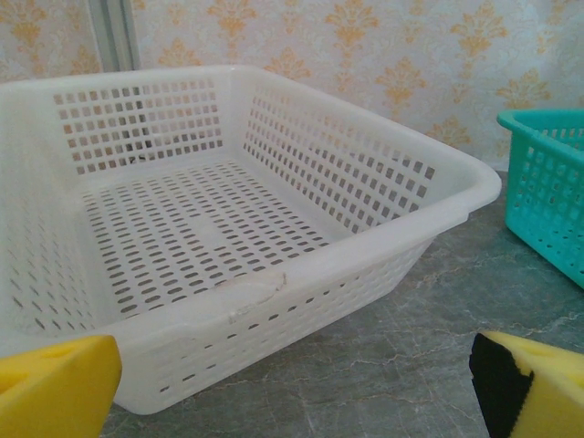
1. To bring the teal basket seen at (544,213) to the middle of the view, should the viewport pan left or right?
right
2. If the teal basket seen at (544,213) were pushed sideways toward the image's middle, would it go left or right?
left
